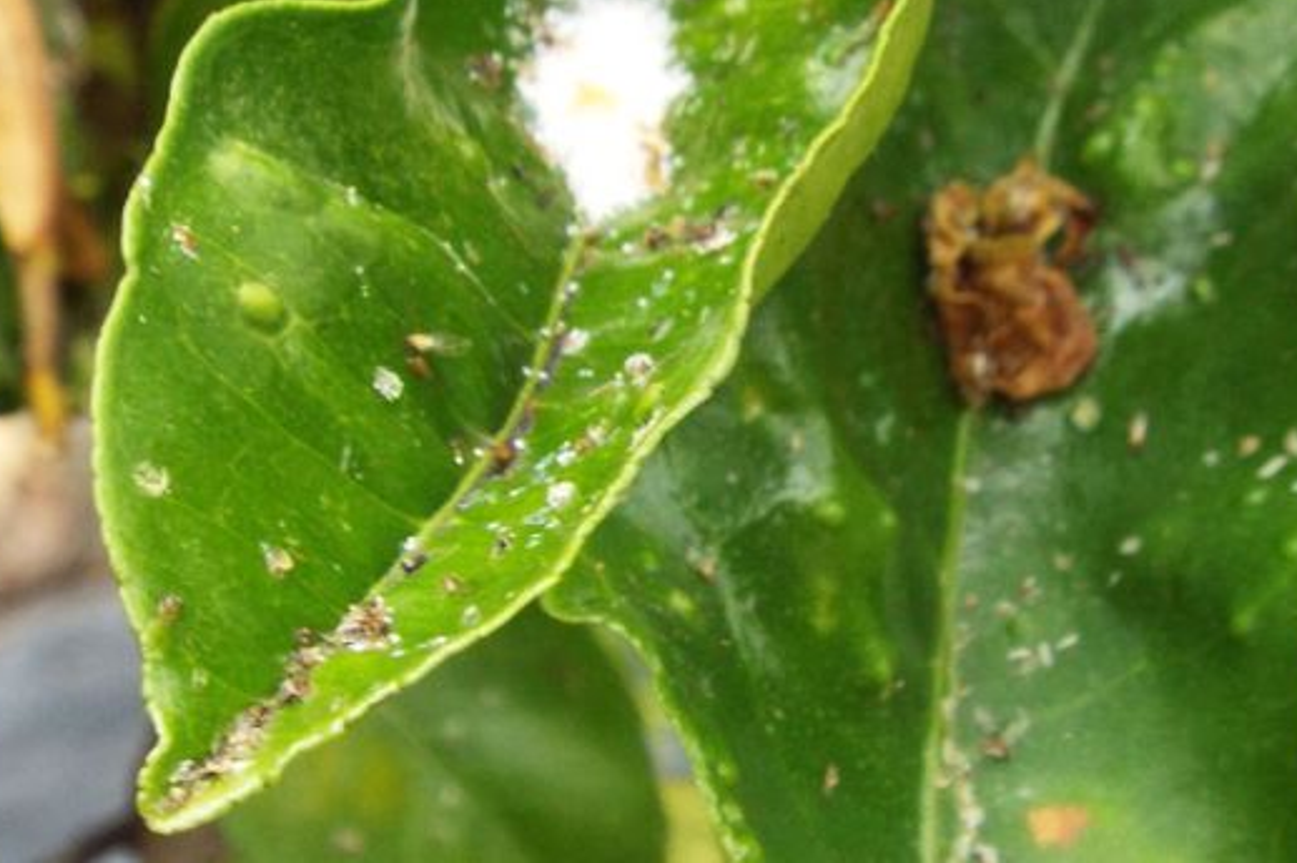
Longest visible extent of the withered flower at (1012,284)? A rough figure will do.
approx. 14 mm

